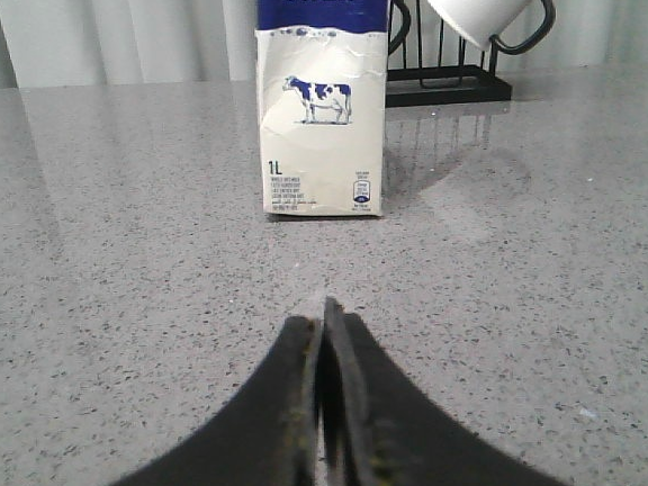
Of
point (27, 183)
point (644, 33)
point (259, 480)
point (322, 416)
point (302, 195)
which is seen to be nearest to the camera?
point (259, 480)

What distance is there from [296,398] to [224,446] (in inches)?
0.64

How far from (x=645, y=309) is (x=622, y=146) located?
0.782ft

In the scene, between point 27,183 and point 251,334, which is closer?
point 251,334

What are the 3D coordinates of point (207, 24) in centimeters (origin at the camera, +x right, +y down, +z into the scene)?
(-15.3, -28.7, 71.7)

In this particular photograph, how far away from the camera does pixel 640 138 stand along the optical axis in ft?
1.50

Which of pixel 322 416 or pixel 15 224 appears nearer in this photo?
pixel 322 416

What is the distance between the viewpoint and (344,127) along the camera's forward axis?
0.32 meters

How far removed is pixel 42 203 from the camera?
39.0 cm

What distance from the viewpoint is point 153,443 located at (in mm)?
194

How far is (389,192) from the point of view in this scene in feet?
1.25

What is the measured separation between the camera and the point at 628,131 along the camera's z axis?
47.7 cm

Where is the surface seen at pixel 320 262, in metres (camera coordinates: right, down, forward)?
(-0.002, 0.011, 0.300)

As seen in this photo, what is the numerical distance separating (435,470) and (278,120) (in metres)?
0.27

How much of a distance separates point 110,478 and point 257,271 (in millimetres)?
132

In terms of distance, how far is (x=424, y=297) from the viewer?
0.27m

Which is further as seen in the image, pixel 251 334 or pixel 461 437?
pixel 251 334

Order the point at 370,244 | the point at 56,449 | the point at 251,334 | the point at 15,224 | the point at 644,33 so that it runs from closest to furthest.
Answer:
the point at 56,449, the point at 251,334, the point at 370,244, the point at 15,224, the point at 644,33

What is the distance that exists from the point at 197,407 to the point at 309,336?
0.391ft

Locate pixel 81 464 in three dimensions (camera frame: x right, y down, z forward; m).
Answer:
(-0.081, 0.074, 0.188)

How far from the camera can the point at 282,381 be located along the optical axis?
0.09 meters

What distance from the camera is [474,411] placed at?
0.20 metres

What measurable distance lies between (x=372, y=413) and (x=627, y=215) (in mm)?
314
